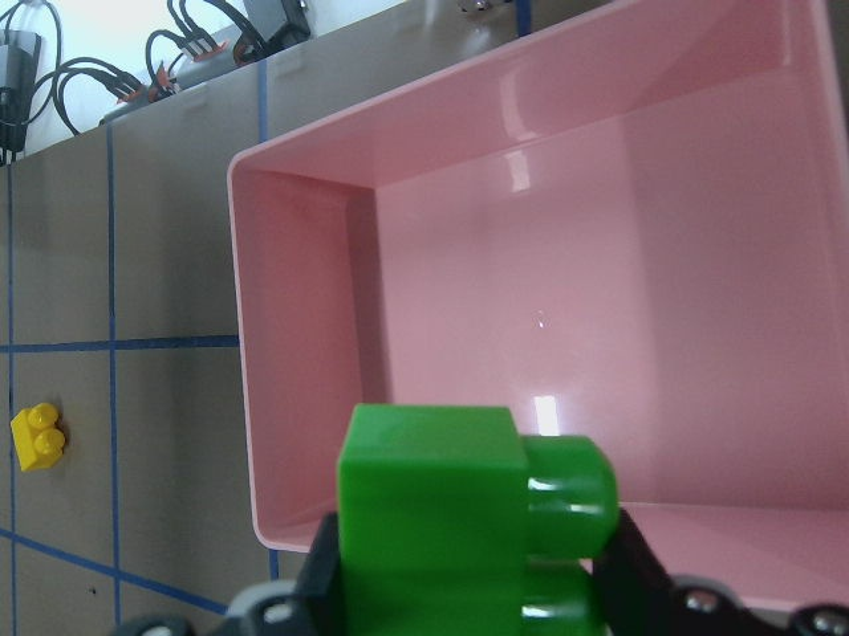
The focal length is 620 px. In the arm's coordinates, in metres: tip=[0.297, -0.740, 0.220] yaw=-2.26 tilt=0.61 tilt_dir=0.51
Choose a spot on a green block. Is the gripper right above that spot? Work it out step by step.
Green block: pixel (458, 510)
Spot straight below the gripper: (472, 539)
Offset right in the image ≈ 0.016 m, after correcting for the viewing angle (in raw pixels, the point is left of the landing spot)
Offset up in the image ≈ 0.015 m
Image right, in the arm's axes = (cos(yaw), sin(yaw)) = (cos(-2.26), sin(-2.26)) = (-0.636, -0.772)
Image up, in the arm's axes = (-sin(yaw), cos(yaw)) = (0.772, -0.636)
Move = offset right · image right + offset up · image up = 0.016 · (-0.636, -0.772) + 0.015 · (0.772, -0.636) = (0.001, -0.022) m
Goal = tip + move = (0.297, -0.740) + (0.001, -0.022) = (0.298, -0.762) m
Length of the move = √(0.001² + (-0.022)²) = 0.022 m
Lined up (within 0.02 m)? 0.022 ≥ 0.02, so no
